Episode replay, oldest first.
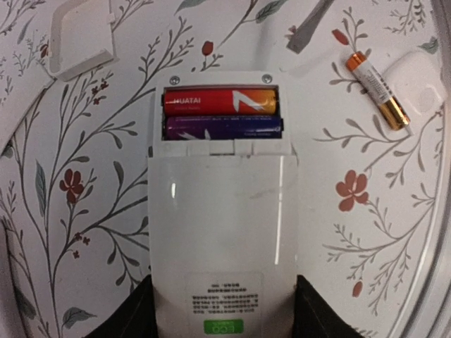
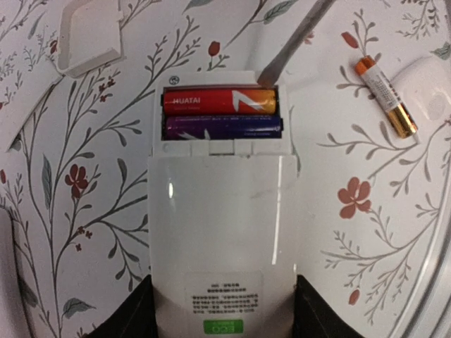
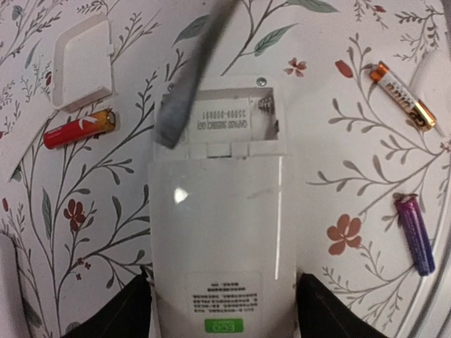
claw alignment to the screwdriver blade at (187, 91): left: 16 mm, up: 74 mm
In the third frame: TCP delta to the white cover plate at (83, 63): left: 81 mm, up: 91 mm, forward: 65 mm
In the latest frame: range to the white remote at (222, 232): 82 mm
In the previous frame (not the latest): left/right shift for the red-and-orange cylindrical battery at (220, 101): left: 2 mm
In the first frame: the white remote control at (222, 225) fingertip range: 34 mm
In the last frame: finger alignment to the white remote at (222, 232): left: 1 mm, up: 30 mm
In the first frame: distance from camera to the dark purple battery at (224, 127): 87 mm
